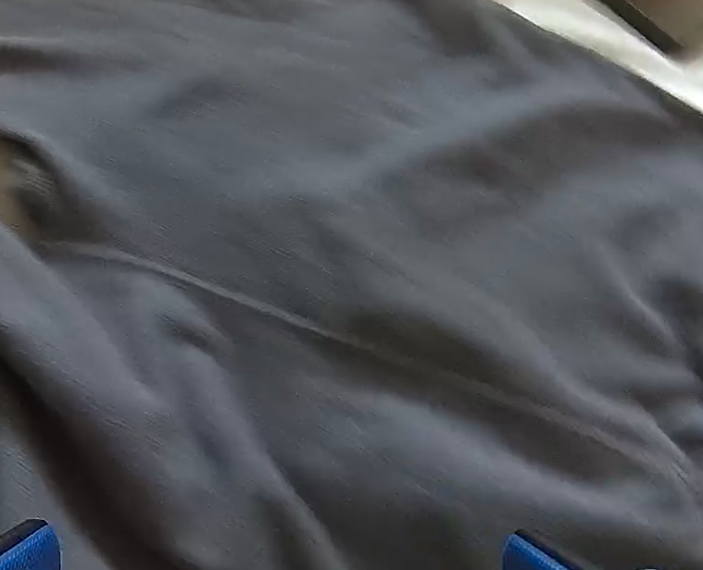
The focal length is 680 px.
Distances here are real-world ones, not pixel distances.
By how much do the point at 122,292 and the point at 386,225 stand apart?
0.318 feet

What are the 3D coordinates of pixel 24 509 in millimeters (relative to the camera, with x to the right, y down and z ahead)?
(-100, 68, 188)

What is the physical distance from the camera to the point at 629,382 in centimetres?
22.3

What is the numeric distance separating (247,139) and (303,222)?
0.045 metres

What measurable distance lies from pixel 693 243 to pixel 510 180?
3.12 inches

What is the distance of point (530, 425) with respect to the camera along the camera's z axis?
0.692ft

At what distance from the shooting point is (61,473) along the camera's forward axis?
19.7cm

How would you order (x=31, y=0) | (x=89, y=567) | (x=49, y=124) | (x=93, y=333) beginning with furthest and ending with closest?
(x=31, y=0)
(x=49, y=124)
(x=93, y=333)
(x=89, y=567)

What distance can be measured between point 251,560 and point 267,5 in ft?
0.793

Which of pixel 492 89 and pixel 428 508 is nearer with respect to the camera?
pixel 428 508

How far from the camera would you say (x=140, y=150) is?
0.262m

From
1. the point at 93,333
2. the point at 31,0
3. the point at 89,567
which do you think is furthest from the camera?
the point at 31,0

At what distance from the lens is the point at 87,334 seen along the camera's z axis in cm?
20.9

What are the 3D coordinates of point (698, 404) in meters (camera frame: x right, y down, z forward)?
(0.124, 0.039, 0.220)

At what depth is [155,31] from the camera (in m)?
0.294

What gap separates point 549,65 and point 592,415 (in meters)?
0.167

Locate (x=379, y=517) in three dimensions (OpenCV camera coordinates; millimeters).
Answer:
(9, 69, 197)

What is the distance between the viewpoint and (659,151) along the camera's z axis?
28.0 cm

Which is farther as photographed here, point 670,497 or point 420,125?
point 420,125

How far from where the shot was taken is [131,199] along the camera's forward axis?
0.251m

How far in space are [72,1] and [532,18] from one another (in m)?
0.225

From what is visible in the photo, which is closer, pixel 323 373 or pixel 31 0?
pixel 323 373

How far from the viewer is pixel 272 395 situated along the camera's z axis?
216 millimetres
